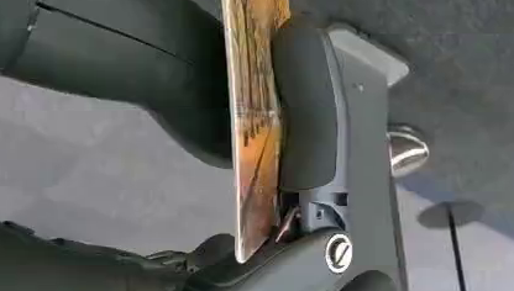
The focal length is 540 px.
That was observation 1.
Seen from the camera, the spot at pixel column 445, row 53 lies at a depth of 1.47 m.
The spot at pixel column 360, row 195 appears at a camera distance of 1.25 m.
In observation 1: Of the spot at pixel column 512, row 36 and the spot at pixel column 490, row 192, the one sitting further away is the spot at pixel column 490, row 192.
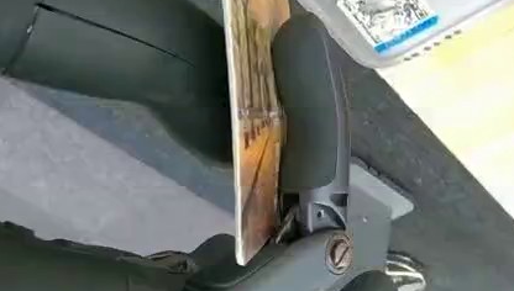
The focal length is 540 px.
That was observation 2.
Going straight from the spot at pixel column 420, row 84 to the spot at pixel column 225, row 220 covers 1.54 m.
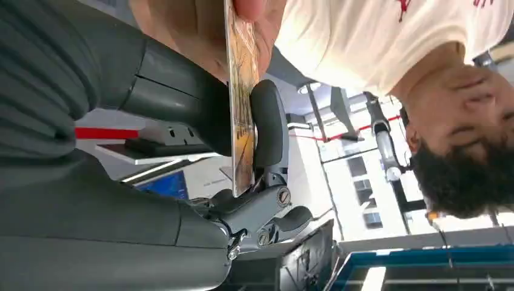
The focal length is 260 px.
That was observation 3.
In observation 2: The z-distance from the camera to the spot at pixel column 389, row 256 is 1.78 m.
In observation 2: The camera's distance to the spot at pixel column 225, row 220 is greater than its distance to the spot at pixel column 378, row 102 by 0.45 m.
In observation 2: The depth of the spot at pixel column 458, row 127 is 0.23 m.
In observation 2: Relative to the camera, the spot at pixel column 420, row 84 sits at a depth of 0.22 m.
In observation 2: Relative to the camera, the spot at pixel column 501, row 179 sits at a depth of 0.26 m.
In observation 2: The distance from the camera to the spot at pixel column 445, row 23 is 0.16 m.
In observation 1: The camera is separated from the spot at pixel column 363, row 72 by 1.44 m.
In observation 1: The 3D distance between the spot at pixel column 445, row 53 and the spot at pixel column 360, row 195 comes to 0.52 m.
